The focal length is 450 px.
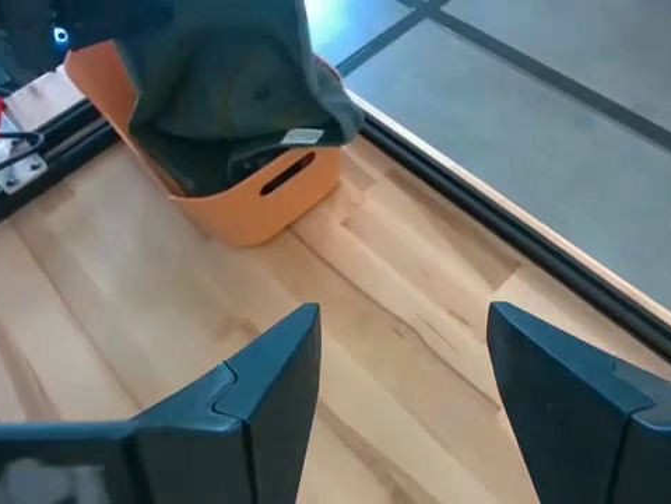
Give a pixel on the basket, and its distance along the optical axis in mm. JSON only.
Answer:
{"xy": [255, 198], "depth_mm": 408}

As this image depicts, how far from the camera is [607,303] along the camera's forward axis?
39.6 centimetres

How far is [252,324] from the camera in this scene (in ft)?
1.456

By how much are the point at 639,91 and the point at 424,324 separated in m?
1.805

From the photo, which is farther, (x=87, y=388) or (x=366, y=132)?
(x=366, y=132)

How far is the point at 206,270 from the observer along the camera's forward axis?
0.479 meters

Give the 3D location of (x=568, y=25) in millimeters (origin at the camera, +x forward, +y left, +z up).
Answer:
(1903, -1021, 991)

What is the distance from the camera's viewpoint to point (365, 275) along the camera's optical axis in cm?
45.1

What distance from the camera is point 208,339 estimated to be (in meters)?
0.442

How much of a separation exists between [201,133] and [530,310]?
34.9 centimetres

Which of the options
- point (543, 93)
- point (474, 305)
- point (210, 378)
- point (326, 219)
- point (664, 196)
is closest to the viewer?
point (210, 378)

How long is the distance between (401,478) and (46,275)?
41.7 cm

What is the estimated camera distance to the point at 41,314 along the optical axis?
48.1 cm

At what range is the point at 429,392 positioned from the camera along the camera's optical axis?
1.276 feet

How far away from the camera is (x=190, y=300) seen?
465mm

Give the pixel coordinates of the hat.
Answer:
(227,70)

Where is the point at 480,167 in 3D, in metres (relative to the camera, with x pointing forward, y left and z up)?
(1.618, -0.528, 0.308)

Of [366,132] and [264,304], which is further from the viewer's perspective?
[366,132]

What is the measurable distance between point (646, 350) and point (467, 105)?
1561 mm
